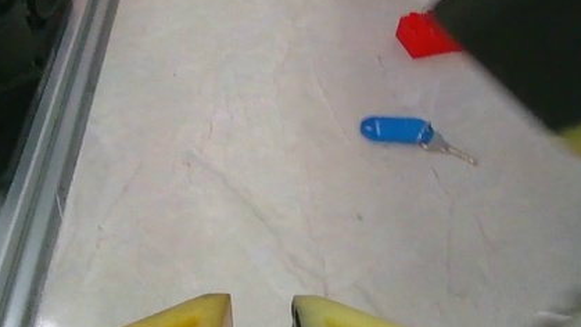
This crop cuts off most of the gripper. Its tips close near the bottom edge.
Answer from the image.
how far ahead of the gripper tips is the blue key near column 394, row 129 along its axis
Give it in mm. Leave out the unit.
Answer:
255
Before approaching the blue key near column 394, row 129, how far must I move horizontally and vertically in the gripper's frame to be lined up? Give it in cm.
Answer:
right: 9.0, down: 9.5
